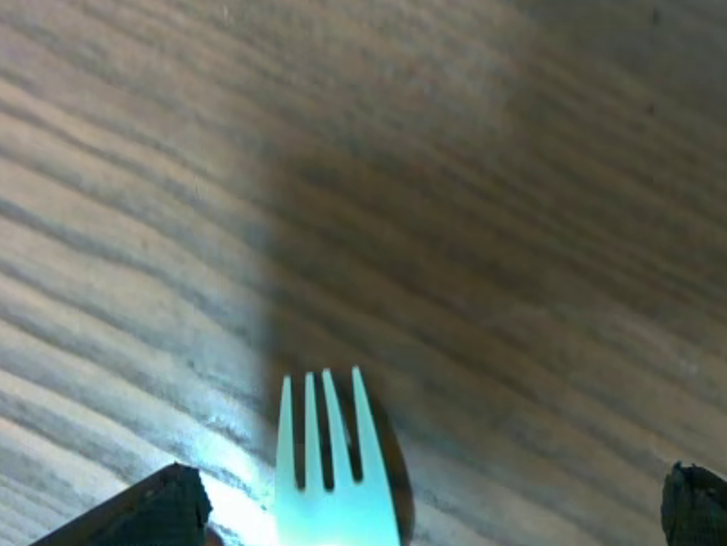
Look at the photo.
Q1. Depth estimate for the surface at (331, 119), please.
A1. approx. 13.0 cm

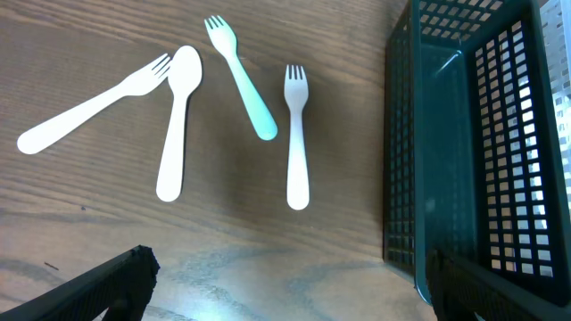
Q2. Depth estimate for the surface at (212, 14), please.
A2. approx. 32.9 cm

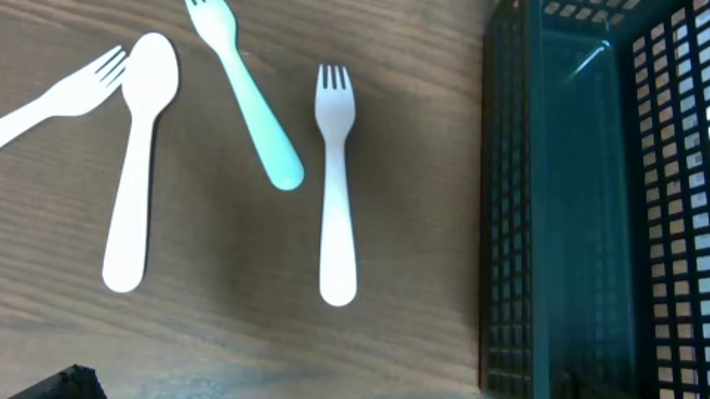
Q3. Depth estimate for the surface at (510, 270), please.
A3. approx. 26.1 cm

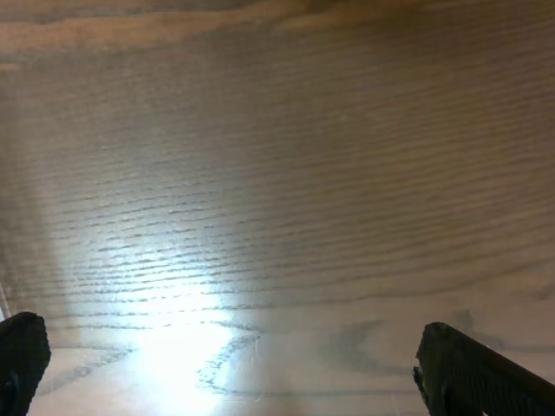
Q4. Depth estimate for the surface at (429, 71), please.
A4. approx. 22.4 cm

